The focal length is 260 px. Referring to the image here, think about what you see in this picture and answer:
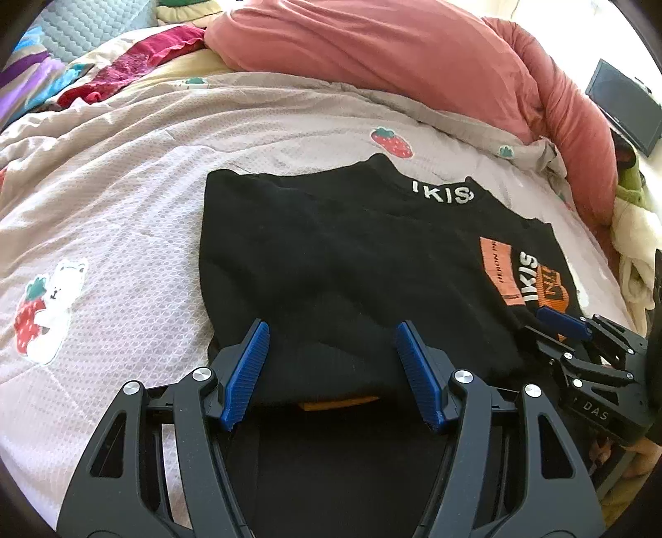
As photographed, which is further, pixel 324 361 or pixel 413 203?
pixel 413 203

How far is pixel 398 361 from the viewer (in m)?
0.111

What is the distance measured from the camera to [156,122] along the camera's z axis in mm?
210

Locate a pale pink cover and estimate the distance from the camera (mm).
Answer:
(124, 199), 163 mm

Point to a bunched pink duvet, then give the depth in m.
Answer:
(393, 70), 0.322 m

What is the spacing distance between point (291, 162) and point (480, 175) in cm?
28.1

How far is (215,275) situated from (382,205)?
0.144 meters

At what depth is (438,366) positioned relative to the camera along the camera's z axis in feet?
0.266

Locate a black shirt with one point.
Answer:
(339, 257)

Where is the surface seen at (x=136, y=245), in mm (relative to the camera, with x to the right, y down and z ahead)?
(-137, -13, 142)

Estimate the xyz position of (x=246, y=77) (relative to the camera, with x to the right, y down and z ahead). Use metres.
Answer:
(-0.136, -0.303, 0.316)

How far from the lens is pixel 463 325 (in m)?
0.142

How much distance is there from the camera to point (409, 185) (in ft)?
0.774

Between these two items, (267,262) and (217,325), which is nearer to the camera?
(217,325)

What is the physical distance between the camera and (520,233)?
0.246 meters

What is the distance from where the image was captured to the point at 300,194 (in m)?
0.177

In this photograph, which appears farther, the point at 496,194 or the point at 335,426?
the point at 496,194

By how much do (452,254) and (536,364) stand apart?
0.114 metres

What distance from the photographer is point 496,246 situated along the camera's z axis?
8.25 inches
